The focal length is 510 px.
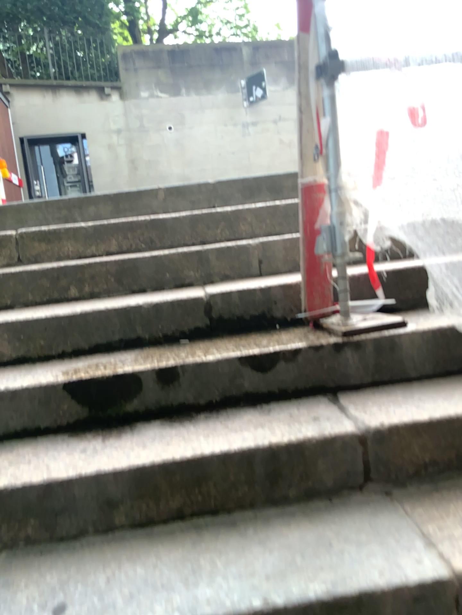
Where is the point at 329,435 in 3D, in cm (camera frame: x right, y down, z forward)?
(26, 36, 135)

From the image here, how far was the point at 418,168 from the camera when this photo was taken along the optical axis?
134 centimetres

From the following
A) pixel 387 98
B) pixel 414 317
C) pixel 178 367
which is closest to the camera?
pixel 387 98

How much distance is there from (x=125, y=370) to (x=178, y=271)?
625 millimetres

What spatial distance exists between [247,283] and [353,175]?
59cm

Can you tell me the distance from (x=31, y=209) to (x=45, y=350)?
112 cm

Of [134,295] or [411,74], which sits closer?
[411,74]

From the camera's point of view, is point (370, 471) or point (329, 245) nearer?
point (370, 471)

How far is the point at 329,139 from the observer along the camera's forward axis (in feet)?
5.80

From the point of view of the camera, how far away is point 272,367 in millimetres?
1666

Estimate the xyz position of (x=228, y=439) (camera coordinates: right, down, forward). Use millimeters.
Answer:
(-3, 365, 1334)

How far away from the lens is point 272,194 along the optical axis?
8.65ft

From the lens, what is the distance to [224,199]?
8.52 ft

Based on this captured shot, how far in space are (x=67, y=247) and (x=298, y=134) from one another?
115cm

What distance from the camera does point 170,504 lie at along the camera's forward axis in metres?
1.33

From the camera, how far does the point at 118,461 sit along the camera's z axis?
1329mm

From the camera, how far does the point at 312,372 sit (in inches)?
65.6

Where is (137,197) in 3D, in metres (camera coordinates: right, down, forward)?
(-0.48, -0.54, 2.65)

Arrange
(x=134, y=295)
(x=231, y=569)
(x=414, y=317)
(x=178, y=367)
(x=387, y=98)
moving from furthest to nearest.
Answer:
(x=134, y=295), (x=414, y=317), (x=178, y=367), (x=387, y=98), (x=231, y=569)

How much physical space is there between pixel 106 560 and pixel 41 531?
0.73ft

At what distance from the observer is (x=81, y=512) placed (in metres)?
1.30

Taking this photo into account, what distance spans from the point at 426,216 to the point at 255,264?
96 centimetres

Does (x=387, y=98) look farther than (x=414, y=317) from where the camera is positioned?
No
